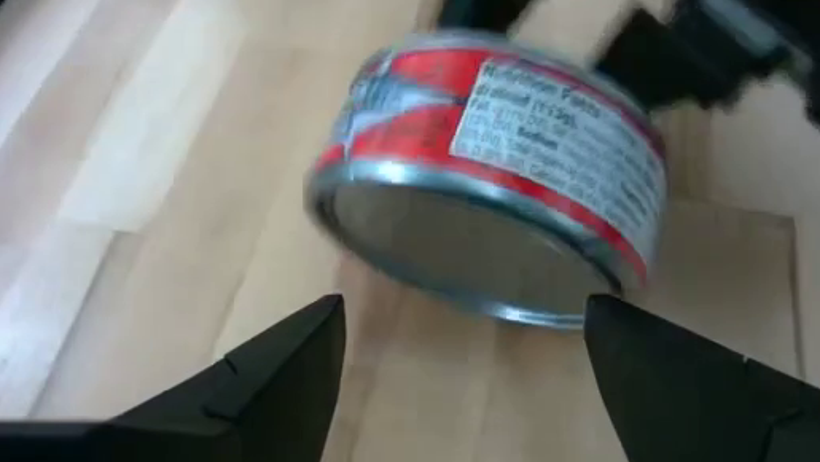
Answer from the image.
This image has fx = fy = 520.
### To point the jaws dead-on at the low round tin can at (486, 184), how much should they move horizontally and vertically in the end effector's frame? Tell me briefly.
Move 0.2 cm right and 3.0 cm up.

